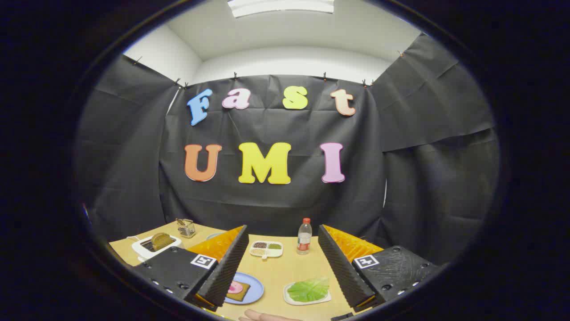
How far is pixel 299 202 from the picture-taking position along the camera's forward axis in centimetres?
92.7

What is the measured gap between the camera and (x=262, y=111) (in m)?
0.976

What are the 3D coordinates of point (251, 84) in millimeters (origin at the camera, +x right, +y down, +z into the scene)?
(-313, -748, 989)

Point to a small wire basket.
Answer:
(187, 228)

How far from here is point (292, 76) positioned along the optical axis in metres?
1.001

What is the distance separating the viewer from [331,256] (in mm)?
92

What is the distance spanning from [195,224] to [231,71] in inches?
59.66

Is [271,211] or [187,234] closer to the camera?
[187,234]

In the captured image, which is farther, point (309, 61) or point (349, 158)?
point (309, 61)

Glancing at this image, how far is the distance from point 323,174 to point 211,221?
89.4cm

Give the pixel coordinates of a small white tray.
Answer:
(307, 303)

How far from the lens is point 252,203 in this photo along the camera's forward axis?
0.907 metres

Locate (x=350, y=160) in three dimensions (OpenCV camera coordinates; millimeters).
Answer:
(429, -28, 946)

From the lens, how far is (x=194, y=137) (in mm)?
926

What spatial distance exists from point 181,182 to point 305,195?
36.64 inches

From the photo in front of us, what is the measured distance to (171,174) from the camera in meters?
0.831

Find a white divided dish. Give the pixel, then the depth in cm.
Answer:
(266, 250), 57.7 cm

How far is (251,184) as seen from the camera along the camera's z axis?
930 mm

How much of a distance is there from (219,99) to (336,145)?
1.016 meters

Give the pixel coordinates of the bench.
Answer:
(285, 272)

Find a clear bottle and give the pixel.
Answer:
(304, 236)
